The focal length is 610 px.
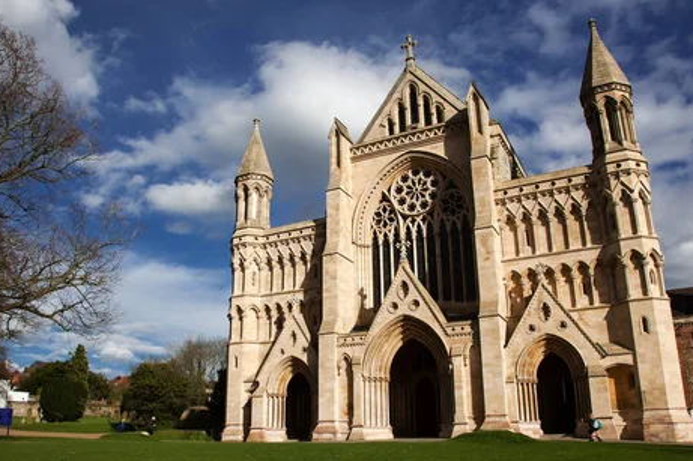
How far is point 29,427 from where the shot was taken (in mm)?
45789

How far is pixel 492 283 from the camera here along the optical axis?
2683 cm

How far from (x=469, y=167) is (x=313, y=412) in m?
14.8

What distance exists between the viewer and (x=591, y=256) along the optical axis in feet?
90.4

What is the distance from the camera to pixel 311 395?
31.1 meters

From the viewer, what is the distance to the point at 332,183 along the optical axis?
33158mm

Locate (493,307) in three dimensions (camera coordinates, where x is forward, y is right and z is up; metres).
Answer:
(26.42, 6.40, -3.34)

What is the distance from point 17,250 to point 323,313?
56.5 ft

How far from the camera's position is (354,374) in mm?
28302

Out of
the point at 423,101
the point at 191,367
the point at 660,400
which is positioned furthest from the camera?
the point at 191,367

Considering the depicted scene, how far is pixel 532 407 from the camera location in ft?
83.0

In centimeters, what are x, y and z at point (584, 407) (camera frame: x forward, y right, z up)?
(2447, 958, -717)

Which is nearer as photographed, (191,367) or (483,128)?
(483,128)

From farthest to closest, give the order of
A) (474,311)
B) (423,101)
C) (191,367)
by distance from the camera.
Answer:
(191,367), (423,101), (474,311)

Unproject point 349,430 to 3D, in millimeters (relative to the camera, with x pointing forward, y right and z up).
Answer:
(28194, 141, -9390)

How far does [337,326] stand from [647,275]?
1402cm

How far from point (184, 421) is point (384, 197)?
24855 millimetres

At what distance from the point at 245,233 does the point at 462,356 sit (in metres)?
15.6

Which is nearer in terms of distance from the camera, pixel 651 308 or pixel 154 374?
pixel 651 308

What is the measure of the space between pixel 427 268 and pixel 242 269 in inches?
437

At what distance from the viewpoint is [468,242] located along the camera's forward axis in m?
30.7

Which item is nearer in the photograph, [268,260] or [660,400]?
[660,400]

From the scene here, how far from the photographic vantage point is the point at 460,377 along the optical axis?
2594 cm
